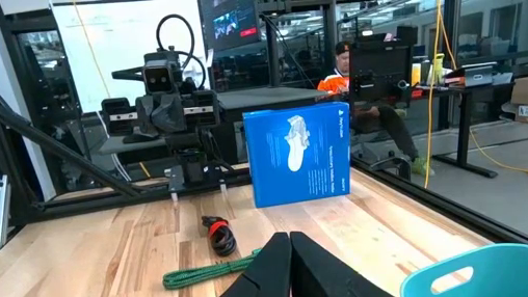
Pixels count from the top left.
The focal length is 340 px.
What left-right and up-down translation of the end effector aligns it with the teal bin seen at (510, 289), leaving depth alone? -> right by 6.9 inches, down by 4.0 inches
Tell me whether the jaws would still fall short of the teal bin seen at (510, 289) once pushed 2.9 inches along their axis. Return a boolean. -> true
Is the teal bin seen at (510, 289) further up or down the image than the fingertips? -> down
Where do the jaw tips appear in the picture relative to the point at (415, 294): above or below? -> above
